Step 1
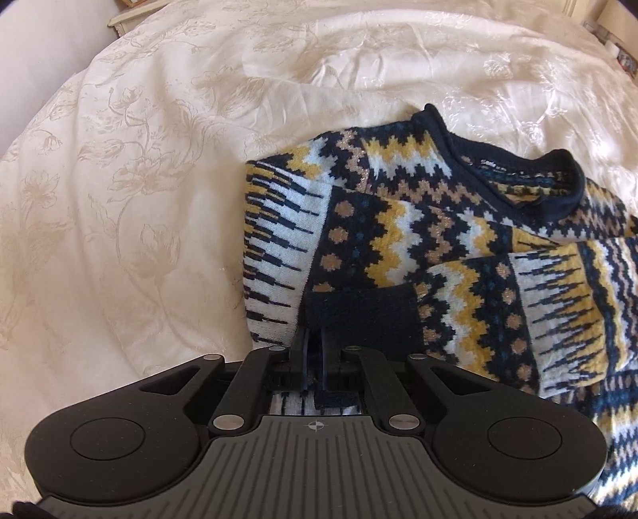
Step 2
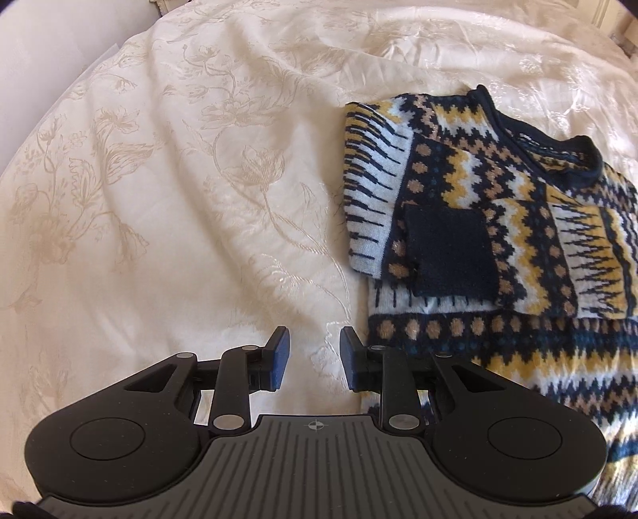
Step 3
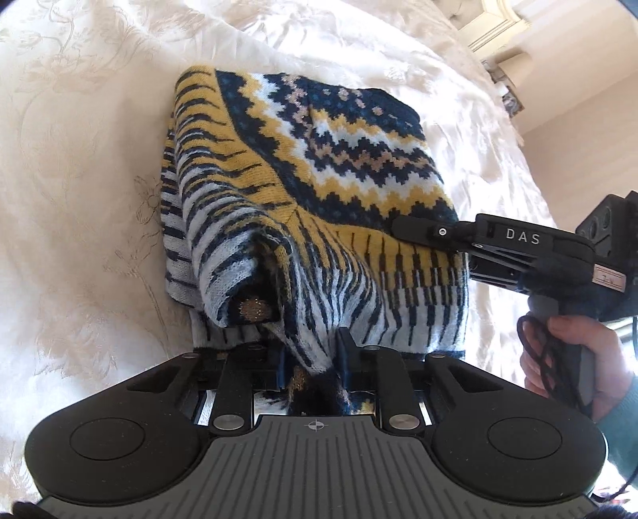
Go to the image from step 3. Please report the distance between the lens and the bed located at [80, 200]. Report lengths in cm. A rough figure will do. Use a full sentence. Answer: Looking through the camera, the bed located at [80, 200] is about 12 centimetres away.
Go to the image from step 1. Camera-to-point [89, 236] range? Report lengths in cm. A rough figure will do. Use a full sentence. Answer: In camera coordinates, point [89, 236] has a depth of 19 centimetres.
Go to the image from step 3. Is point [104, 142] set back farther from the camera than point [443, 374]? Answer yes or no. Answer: yes
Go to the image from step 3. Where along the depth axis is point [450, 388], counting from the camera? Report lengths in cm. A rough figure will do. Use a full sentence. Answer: The camera's distance to point [450, 388] comes out to 7 centimetres.
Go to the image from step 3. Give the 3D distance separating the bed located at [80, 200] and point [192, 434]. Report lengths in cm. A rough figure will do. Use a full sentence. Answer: A string stretched from the bed located at [80, 200] to point [192, 434] would measure 14 centimetres.
